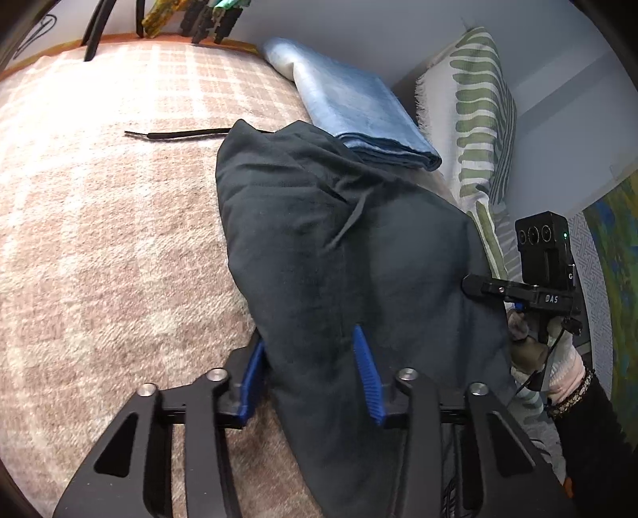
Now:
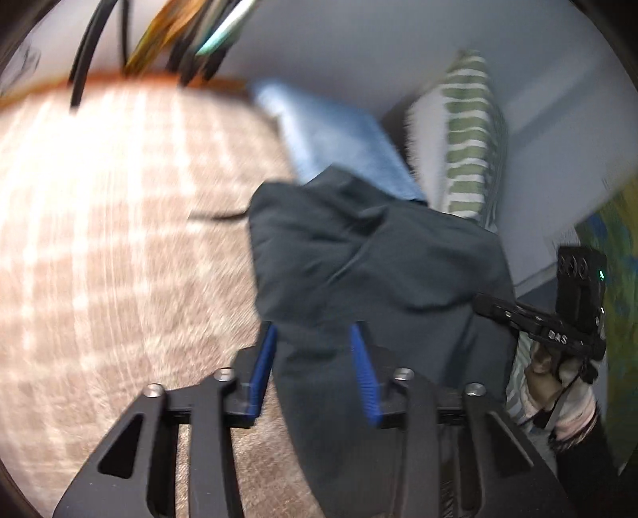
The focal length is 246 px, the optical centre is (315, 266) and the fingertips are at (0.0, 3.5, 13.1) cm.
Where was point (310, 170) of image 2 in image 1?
[323, 110]
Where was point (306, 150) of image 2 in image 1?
[319, 92]
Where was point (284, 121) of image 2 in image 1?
[297, 68]
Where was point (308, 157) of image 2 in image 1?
[321, 97]
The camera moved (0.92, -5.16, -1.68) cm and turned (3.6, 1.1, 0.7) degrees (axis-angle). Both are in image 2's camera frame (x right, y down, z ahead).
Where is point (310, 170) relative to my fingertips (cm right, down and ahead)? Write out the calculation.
In image 1: (323, 110)
Lens distortion: too large to triangulate
Estimated depth: about 26.2 cm
Right of the camera: about -0.5 cm
Down from the camera: about -10.8 cm
Offset = (right, down, depth) - fingertips = (-0.5, -10.8, 26.2) - (0.0, 3.5, 13.1) = (-0.5, -14.3, 13.1) cm
Between the fingers? no
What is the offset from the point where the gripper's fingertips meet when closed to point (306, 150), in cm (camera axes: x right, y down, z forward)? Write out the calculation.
In image 1: (319, 92)
Lens distortion: too large to triangulate
Estimated depth: about 26.8 cm
Right of the camera: about -1.0 cm
Down from the camera: about -13.7 cm
Offset = (right, down, depth) - fingertips = (-1.0, -13.7, 26.8) - (0.0, 3.5, 13.1) = (-1.0, -17.2, 13.7) cm
Between the fingers? no
